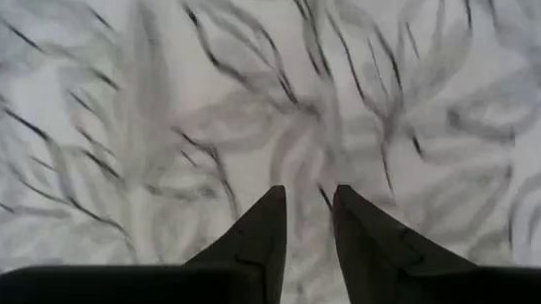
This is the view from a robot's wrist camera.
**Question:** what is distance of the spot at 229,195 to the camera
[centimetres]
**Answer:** 14.5

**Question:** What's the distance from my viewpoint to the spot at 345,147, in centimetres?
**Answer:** 13.4

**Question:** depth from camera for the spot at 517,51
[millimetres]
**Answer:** 117

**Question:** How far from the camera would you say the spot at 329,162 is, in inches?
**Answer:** 5.4

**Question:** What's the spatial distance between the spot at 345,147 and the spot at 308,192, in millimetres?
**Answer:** 25

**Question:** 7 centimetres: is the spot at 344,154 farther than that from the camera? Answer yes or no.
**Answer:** yes

